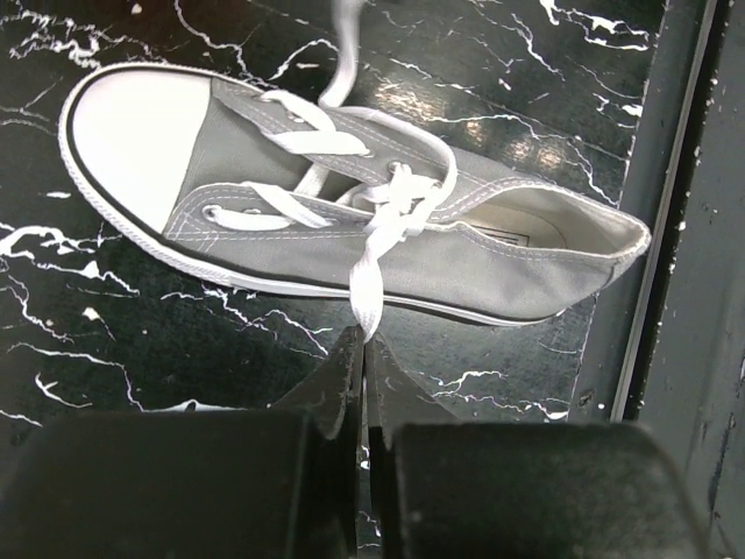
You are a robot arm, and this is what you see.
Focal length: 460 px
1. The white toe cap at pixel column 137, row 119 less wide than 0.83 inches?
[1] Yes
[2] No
[2] No
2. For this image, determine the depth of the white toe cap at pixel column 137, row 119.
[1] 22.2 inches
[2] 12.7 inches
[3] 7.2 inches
[3] 7.2 inches
